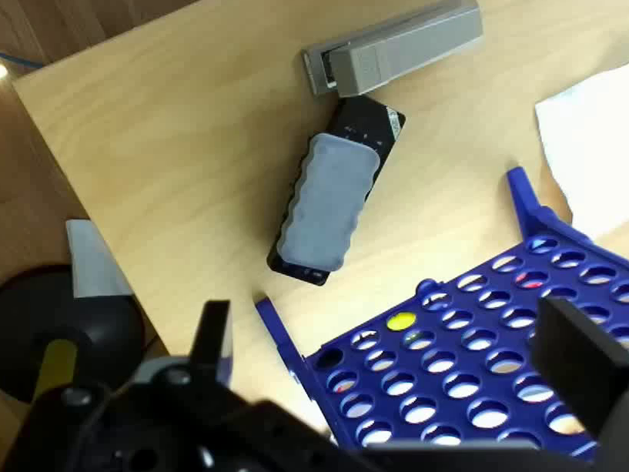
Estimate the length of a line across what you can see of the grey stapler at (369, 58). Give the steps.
True size ~ 13.6 cm
Opposite edges: (308, 80), (481, 20)
Size in the image = sqrt((481 - 308)**2 + (80 - 20)**2) = 183 px
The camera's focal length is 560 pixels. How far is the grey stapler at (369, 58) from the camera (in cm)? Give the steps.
Depth = focal length * true size / size in the image = 560 * 13.6 / 183 = 41.6 cm
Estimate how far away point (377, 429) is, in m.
0.39
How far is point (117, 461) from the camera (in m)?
0.11
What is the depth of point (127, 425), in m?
0.11
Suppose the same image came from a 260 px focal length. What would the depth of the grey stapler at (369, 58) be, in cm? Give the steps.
Depth = focal length * true size / size in the image = 260 * 13.6 / 183 = 19.3 cm
